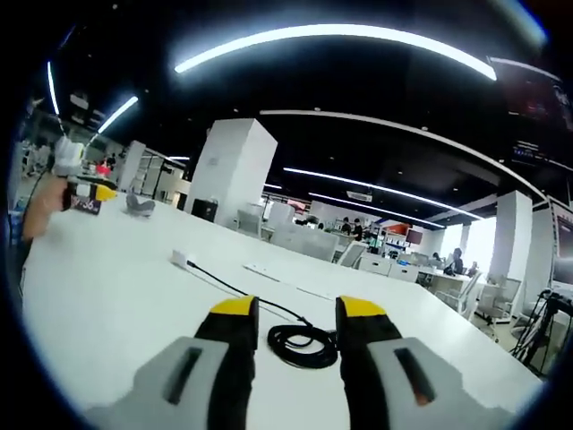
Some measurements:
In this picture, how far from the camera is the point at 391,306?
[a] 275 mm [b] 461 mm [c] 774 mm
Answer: b
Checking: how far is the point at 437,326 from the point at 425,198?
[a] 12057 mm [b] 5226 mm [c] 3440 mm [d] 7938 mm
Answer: b
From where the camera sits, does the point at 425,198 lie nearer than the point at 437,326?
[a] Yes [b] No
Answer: b
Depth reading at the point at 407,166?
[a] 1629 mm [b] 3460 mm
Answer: b
